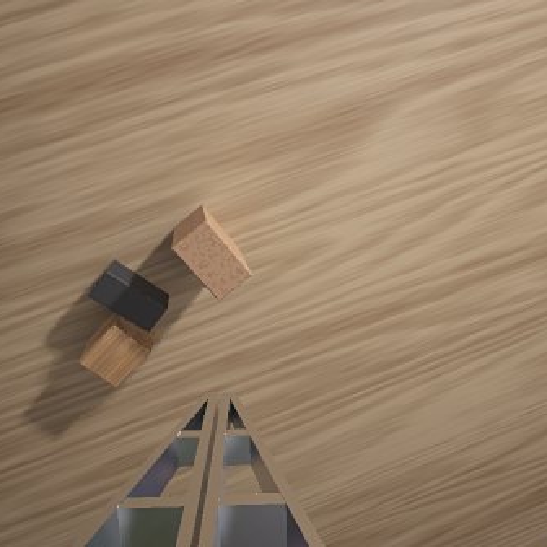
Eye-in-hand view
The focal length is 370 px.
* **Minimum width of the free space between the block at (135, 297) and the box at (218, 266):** 4.2 cm
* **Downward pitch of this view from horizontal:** 68 deg
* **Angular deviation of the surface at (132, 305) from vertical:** 90 deg
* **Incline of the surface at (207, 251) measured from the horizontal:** 0 deg
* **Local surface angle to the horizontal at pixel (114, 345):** 0 deg
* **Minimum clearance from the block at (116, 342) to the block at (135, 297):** 0.4 cm
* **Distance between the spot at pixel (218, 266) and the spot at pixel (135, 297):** 8.0 cm
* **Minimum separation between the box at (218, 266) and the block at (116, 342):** 7.2 cm
